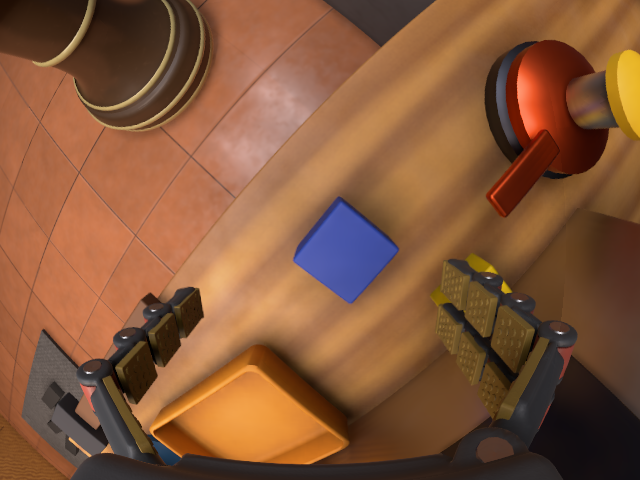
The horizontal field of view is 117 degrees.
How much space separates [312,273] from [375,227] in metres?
0.048

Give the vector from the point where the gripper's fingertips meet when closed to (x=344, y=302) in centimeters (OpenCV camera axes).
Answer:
(1.9, 1.4, 6.8)

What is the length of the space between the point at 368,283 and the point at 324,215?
5.2cm

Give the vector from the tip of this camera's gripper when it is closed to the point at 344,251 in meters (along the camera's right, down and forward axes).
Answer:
(0.015, -0.026, 0.023)

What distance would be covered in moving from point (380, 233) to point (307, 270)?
0.050 meters

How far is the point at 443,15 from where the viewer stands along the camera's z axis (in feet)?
0.592

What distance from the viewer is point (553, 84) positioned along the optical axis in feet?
0.480

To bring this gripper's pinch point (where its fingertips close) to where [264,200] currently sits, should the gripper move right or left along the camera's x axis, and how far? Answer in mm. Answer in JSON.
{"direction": "left", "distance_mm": 39}

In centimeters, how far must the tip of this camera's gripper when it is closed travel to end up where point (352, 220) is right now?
5.2

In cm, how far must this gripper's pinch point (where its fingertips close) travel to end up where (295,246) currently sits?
6.7

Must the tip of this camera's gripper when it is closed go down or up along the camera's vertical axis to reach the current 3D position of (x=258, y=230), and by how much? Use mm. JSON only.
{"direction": "up", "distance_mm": 40}

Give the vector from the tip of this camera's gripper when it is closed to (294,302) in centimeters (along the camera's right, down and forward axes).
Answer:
(-1.9, 1.4, 6.8)

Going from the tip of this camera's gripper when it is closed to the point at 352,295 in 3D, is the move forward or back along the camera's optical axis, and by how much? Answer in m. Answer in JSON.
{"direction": "forward", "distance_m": 0.030}

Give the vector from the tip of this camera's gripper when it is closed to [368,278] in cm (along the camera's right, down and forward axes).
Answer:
(3.0, -0.9, 2.7)

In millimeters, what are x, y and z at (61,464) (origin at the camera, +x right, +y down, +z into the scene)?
(-2365, 2054, 1620)

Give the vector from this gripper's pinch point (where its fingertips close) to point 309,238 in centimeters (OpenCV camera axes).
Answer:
(-0.6, -3.4, 2.3)

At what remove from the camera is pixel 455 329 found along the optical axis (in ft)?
0.462

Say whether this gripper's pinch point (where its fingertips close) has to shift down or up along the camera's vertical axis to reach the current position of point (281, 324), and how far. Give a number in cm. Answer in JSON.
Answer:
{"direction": "down", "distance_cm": 3.3}

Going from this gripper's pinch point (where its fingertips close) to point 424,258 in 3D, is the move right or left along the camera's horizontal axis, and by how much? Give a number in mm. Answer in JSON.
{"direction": "right", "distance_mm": 78}

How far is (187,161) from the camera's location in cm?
103.4
